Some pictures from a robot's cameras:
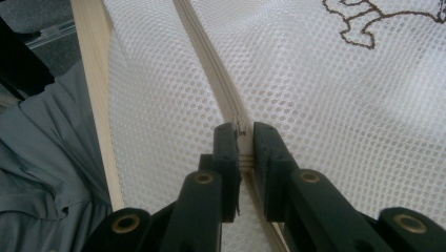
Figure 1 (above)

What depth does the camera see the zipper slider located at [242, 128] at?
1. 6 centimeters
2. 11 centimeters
2.
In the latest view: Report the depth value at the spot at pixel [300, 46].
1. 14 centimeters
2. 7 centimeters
1.
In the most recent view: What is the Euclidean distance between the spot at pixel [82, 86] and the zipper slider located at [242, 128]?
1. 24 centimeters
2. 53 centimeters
1.
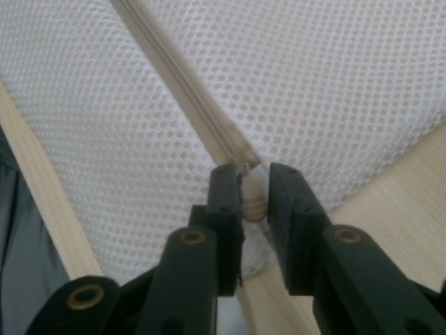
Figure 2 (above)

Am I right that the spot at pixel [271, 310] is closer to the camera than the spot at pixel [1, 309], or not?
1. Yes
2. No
1.
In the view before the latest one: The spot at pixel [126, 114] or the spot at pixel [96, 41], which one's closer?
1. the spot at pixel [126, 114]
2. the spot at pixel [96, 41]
1.
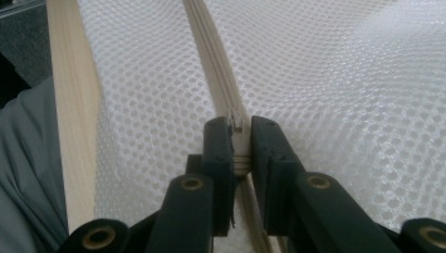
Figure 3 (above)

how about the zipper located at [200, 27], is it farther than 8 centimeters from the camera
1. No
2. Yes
2.
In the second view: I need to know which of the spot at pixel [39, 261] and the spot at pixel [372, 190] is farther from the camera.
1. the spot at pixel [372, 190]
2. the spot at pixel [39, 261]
2.
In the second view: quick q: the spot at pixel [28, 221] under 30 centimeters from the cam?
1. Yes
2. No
1.
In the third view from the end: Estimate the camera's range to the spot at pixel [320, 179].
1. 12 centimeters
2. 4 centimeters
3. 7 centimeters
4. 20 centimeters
3.
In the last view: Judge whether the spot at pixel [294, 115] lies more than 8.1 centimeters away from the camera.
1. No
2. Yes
2.
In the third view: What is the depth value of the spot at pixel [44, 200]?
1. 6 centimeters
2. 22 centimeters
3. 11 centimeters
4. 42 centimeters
2.
